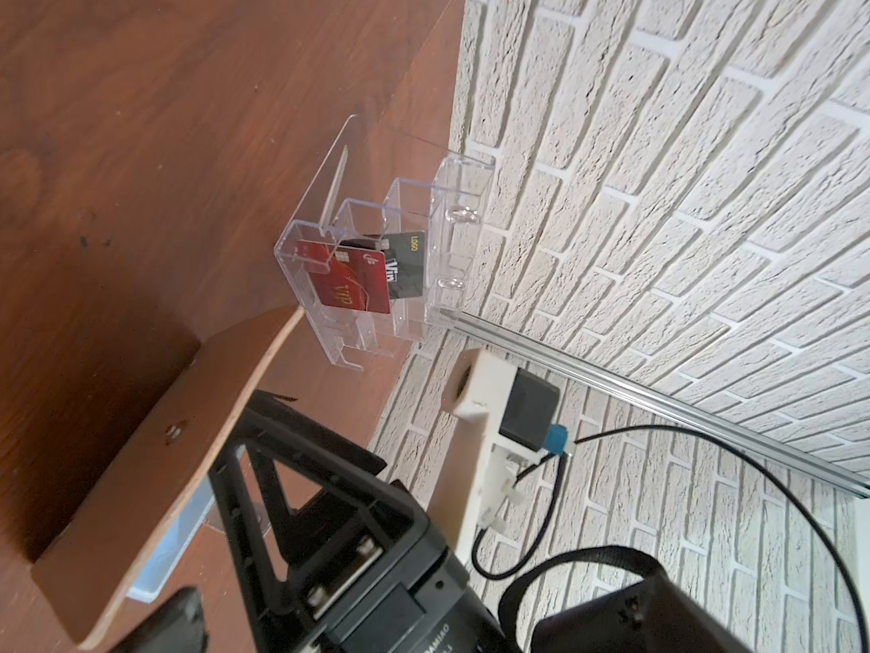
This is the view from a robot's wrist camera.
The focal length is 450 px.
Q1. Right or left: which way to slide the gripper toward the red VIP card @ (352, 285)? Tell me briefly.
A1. Going by the photo, left.

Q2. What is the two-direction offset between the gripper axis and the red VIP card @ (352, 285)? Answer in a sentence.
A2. It's 2.1 inches to the left and 0.8 inches down.

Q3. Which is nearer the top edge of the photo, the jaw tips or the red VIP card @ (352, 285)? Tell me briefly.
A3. The red VIP card @ (352, 285) is closer to the top edge than the jaw tips.

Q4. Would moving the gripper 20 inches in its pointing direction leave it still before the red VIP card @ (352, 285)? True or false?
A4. False.

